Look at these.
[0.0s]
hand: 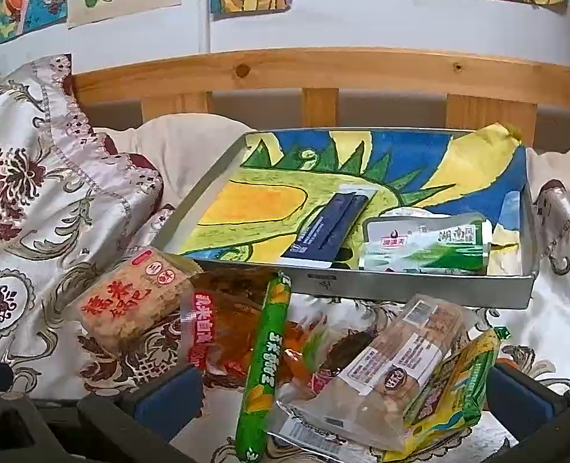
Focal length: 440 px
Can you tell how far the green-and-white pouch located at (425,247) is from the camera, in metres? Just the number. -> 0.314
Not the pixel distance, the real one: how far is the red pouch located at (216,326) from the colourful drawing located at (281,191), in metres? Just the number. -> 0.257
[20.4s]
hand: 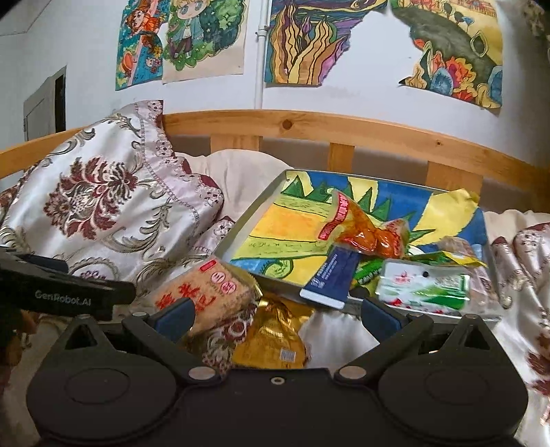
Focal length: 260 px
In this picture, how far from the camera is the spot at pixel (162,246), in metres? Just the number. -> 0.321
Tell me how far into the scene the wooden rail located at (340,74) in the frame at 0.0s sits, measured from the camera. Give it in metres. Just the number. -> 0.533
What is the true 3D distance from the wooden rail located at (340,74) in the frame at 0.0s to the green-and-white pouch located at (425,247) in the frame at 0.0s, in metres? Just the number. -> 0.308
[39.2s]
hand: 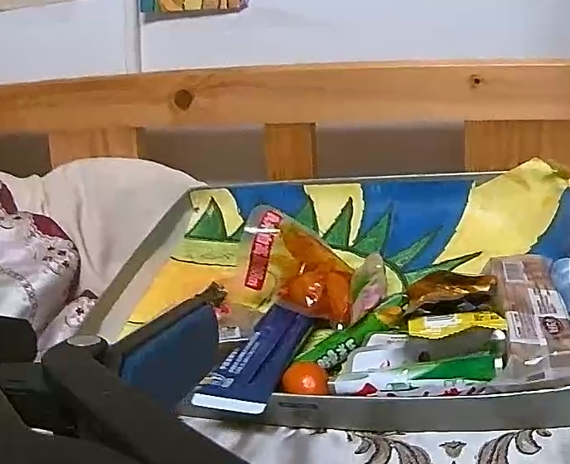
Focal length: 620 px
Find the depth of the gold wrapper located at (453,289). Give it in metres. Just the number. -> 0.364
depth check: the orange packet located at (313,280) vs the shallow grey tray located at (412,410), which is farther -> orange packet
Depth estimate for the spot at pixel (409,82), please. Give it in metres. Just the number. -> 0.534
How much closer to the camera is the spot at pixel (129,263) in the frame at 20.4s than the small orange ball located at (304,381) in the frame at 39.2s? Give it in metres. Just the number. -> 0.069
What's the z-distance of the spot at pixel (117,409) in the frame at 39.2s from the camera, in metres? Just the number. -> 0.077
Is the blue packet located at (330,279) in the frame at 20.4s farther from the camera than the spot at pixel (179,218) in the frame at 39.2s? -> No.
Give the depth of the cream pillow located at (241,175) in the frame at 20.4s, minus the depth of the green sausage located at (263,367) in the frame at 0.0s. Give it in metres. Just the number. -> 0.213
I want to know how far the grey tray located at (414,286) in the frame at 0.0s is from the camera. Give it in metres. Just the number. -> 0.315
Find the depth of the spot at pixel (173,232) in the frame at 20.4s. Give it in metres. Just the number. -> 0.340
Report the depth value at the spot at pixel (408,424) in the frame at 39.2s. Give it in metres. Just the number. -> 0.329
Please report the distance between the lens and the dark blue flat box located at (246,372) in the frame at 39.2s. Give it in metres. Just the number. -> 0.366
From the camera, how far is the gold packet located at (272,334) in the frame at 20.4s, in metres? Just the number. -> 0.227
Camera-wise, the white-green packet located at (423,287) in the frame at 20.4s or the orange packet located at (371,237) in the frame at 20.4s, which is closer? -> white-green packet
